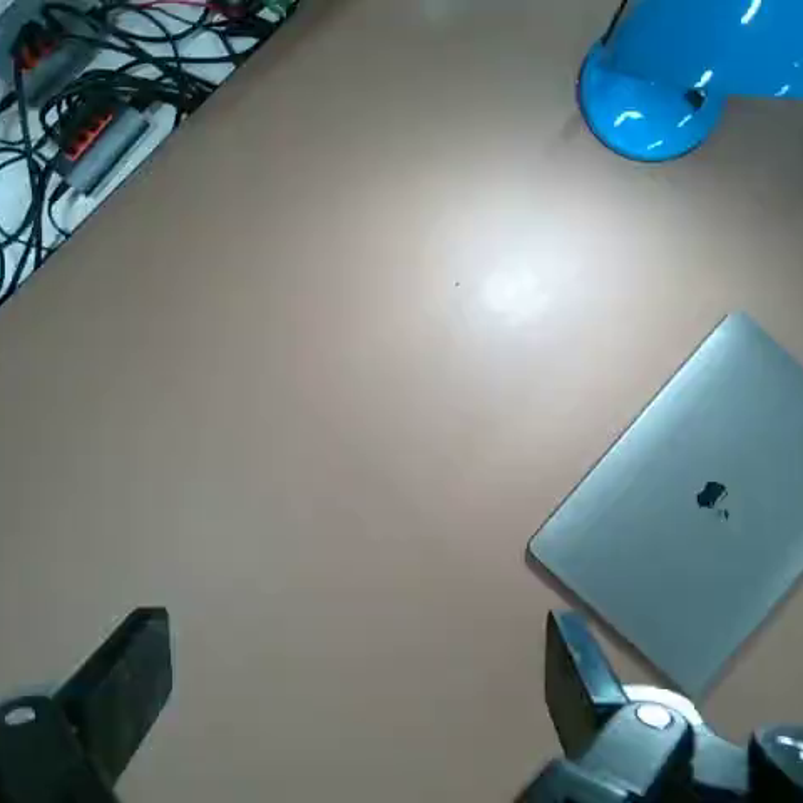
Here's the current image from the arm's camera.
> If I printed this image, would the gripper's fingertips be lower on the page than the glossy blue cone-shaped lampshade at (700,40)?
Yes.
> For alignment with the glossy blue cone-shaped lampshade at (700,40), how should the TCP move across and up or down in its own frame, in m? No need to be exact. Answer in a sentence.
Move the gripper 0.15 meters to the right and 0.21 meters up.
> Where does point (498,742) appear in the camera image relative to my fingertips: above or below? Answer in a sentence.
Point (498,742) appears below the fingertips in the camera image.
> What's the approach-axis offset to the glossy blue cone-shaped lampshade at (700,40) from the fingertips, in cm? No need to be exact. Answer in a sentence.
Along the gripper's pointing direction, the glossy blue cone-shaped lampshade at (700,40) lies ahead of the fingertips by 19 centimeters.
